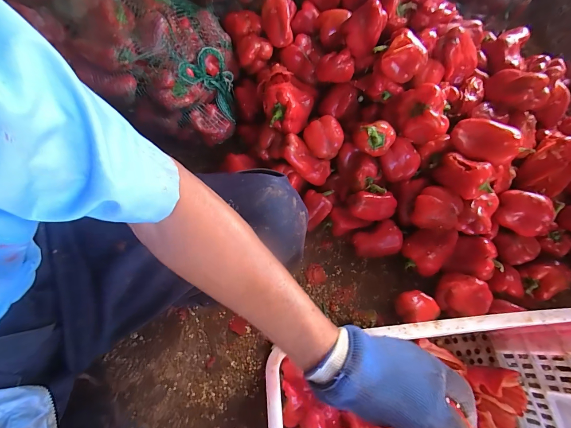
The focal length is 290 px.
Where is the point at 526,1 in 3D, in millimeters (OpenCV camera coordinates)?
(757, -667, 906)

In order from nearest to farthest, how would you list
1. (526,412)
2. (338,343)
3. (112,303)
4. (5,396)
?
(338,343), (5,396), (112,303), (526,412)

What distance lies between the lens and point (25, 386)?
304 mm

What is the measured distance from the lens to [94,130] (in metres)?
0.223

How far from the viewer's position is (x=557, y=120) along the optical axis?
0.738m

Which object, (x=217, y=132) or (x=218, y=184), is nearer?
(x=218, y=184)

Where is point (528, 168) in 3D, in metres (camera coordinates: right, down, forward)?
(0.578, -0.108, 0.688)

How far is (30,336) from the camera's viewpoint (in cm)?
29.3

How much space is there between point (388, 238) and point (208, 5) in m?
0.867

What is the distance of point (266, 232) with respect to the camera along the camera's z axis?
12.36 inches

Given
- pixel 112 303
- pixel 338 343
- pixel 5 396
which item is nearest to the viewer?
pixel 338 343

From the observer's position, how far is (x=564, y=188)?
2.213 ft

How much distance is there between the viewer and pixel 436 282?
2.159 feet

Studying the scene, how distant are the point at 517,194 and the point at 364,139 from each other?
0.363 metres

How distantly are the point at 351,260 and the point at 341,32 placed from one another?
0.543m

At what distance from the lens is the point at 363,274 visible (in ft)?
2.264

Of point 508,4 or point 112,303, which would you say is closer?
point 112,303

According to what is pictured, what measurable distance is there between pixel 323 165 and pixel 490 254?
40.1cm

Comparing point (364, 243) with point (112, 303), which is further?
point (364, 243)

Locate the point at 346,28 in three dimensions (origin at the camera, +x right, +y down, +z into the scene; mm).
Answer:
(142, -429, 673)

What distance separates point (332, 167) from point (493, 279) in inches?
17.23

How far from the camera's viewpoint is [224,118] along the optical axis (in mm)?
726

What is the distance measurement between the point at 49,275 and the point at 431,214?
2.125ft
